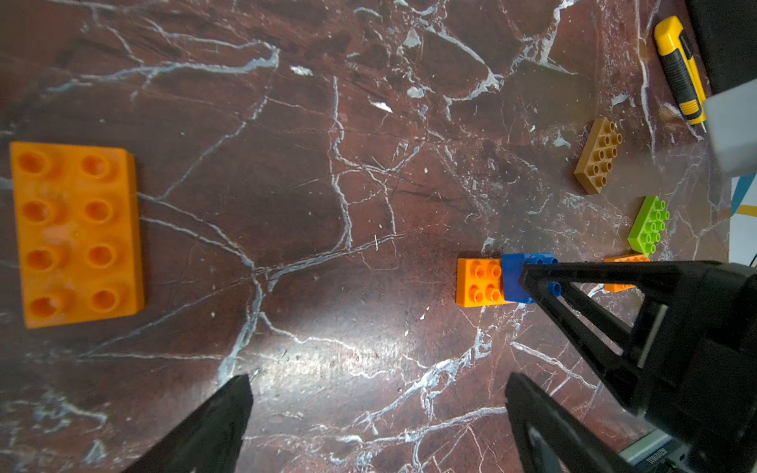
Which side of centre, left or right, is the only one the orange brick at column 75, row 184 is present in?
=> left
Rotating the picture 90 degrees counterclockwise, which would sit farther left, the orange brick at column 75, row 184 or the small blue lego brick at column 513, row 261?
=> the orange brick
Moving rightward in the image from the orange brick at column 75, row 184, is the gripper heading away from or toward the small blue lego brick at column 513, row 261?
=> toward
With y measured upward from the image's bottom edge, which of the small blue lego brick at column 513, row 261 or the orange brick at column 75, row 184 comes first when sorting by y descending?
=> the orange brick
